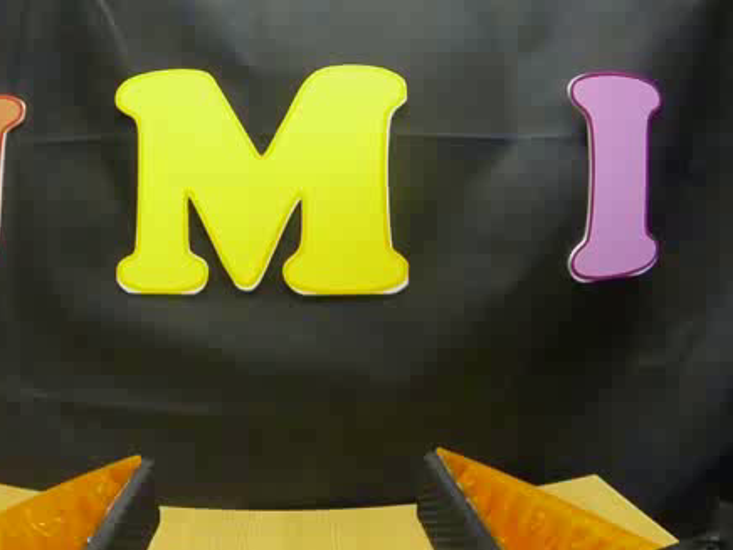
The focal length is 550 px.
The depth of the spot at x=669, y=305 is 67 centimetres.
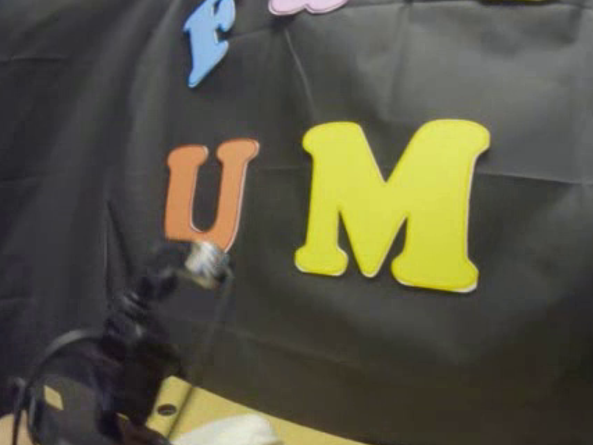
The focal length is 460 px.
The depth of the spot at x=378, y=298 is 76 centimetres.
